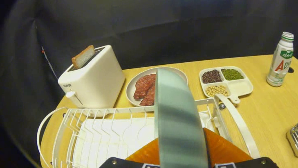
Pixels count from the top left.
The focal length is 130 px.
(1) Camera distance of the dish rack at (89, 129)? Use cm. Roughly is fine. Return JSON.
Solution: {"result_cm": 34}
(2) what is distance of pixel (276, 79) to the camera
Use cm. Roughly is fine. Return JSON.
Solution: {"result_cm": 26}
(3) Say the depth of the bottle at (281, 60). Use cm. Roughly is fine. Return JSON.
Solution: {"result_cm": 22}
(4) What is the true 3D distance from the toaster at (93, 83) to pixel (209, 74)? Use cm. Roughly is fine. Return JSON.
Solution: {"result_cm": 36}
(5) Quick one: depth of the table at (277, 113)? Use cm. Roughly is fine. Return JSON.
Solution: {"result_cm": 21}
